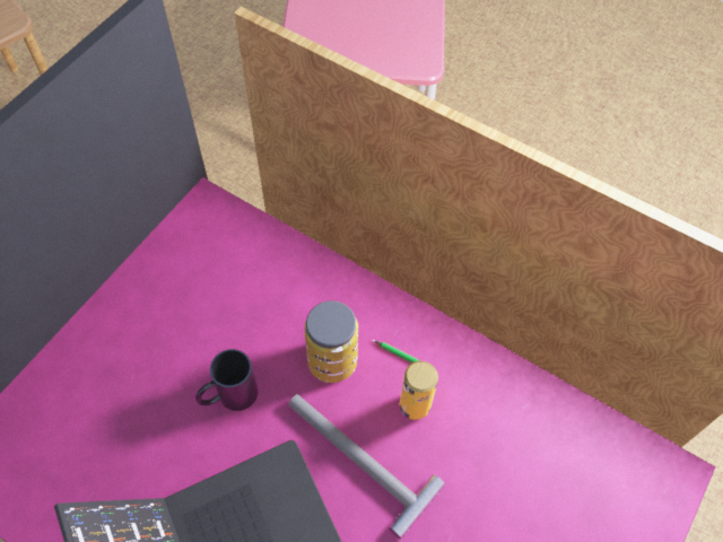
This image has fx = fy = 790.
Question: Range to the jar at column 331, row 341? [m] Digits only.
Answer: 1.23

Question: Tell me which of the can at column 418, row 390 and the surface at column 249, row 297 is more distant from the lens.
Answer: surface at column 249, row 297

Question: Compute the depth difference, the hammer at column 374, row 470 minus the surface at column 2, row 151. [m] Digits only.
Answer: 0.19

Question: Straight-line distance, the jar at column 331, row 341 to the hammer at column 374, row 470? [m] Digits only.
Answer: 0.22

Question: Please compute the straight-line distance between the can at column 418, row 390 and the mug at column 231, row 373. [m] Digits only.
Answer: 0.34

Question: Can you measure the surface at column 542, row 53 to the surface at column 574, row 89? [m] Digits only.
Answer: 0.19

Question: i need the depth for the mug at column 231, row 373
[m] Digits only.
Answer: 1.35

